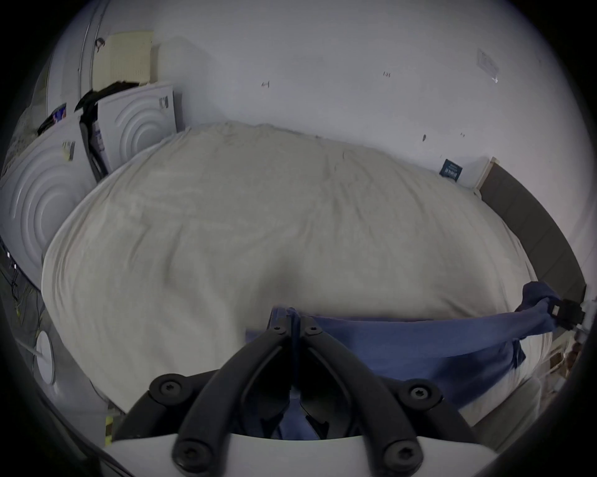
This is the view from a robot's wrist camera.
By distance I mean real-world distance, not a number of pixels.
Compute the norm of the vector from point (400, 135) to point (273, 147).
Best guess: 78.0 centimetres.
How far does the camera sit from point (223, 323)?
I'd say 18.4 centimetres.
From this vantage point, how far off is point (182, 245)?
About 24.7 centimetres from the camera.
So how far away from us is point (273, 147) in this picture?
Around 57.8 centimetres.
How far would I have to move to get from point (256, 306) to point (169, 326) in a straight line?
About 11.8 centimetres.
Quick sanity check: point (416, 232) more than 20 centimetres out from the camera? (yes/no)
Yes
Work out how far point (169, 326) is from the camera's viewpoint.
Maybe 16.4 centimetres.
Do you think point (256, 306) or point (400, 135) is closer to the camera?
Point (256, 306) is closest.
